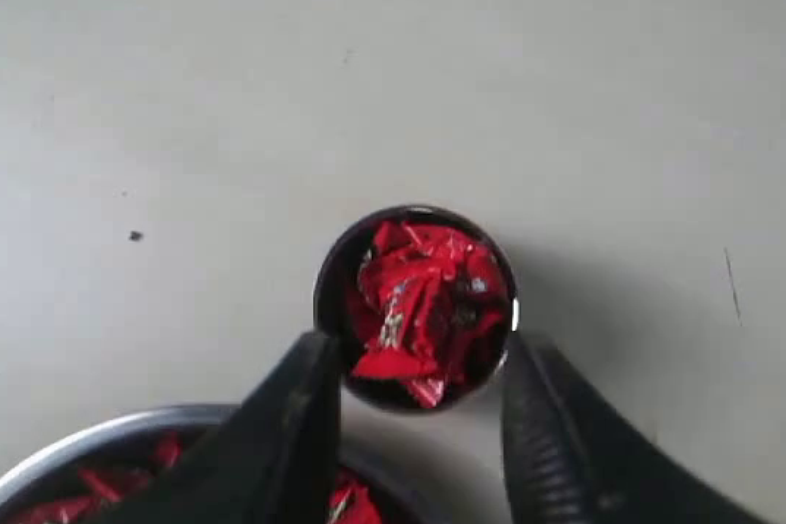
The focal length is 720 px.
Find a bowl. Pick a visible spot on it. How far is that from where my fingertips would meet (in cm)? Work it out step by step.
Where the fingertips would meet: pixel (423, 382), depth ~ 12.0 cm
Bowl: pixel (346, 256), depth ~ 23.7 cm
Ahead = object depth - fingertip depth = 23.7 - 12.0 = 11.7 cm
Right of the fingertips ~ -2.6 cm
Down from the fingertips ~ -1.0 cm
Straight-line distance = sqrt(ahead**2 + right**2 + down**2) = sqrt(11.7**2 + (-2.6)**2 + (-1.0)**2) = 12.0 cm
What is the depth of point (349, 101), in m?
0.32
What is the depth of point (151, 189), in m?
0.32
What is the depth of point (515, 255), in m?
0.31
